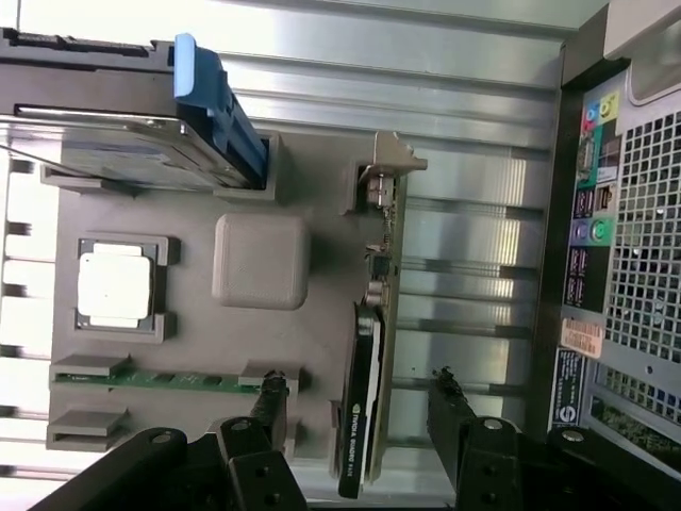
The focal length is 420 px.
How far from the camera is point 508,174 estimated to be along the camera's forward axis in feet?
0.903

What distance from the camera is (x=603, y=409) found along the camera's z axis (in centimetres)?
24.4

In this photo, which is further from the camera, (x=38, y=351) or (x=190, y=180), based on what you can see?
(x=38, y=351)

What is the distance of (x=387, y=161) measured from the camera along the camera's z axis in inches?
5.81

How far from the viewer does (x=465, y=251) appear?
0.277 m

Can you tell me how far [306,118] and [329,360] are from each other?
0.515ft

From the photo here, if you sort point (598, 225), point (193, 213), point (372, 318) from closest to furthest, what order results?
point (372, 318), point (598, 225), point (193, 213)

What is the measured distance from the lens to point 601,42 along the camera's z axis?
0.224m

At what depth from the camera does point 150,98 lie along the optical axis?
11.5cm

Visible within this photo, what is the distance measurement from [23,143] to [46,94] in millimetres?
45

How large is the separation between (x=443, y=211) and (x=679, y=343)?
0.142 m

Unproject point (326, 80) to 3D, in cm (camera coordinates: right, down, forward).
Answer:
(-0.9, -11.7, 27.1)

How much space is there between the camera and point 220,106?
0.408 ft

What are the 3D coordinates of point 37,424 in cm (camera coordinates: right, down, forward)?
(-19.9, 10.8, 27.3)

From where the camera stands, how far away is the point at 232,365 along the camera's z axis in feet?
0.881

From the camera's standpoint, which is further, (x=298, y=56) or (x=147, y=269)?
(x=298, y=56)

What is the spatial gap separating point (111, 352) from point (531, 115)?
312 millimetres
